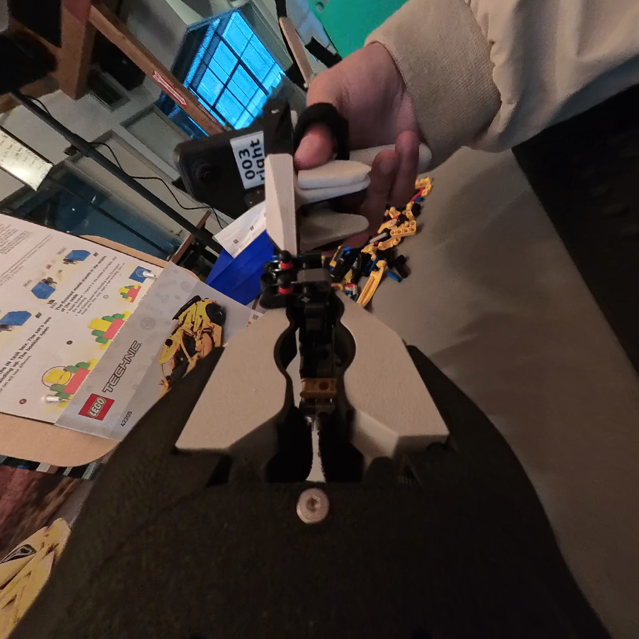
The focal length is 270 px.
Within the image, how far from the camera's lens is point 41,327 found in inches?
15.07

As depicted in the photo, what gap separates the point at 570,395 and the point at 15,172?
10.013 feet

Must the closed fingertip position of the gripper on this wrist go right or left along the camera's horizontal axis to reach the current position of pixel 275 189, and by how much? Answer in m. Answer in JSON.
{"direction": "left", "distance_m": 0.022}

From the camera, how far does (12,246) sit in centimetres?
42.4

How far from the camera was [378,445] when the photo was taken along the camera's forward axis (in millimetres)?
67

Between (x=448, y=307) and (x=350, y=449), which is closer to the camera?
(x=350, y=449)

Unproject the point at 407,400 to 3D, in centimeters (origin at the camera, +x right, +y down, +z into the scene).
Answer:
(2.5, 2.3, 7.5)

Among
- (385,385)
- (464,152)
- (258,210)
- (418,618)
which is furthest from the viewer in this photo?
(258,210)

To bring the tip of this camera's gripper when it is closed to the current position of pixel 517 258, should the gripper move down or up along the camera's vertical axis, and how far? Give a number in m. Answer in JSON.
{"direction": "up", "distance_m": 0.036}

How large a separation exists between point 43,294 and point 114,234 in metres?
4.43

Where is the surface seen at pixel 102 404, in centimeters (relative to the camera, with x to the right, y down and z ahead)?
(-26.4, 10.3, 32.5)

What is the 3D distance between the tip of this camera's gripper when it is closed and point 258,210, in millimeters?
579

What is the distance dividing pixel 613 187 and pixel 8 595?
2.085 ft

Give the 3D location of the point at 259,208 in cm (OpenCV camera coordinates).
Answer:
(-14.5, -26.9, 65.0)

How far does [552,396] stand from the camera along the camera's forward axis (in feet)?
0.52

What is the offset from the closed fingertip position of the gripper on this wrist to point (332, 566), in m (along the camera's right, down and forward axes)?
(0.002, 0.054, -0.110)

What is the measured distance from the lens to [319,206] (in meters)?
0.19

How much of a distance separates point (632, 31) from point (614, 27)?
10 millimetres

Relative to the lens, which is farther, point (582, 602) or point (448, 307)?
point (448, 307)

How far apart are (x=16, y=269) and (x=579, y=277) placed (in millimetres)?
678

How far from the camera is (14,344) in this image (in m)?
0.36

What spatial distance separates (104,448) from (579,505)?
1.524 feet

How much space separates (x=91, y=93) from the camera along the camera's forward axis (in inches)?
154.40

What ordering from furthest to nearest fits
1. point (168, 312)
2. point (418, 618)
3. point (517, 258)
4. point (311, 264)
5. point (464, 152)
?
point (168, 312) > point (464, 152) > point (517, 258) > point (311, 264) > point (418, 618)

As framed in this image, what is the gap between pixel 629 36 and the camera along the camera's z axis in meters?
0.15

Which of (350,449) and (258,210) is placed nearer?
(350,449)

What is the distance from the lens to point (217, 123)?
3.77 meters
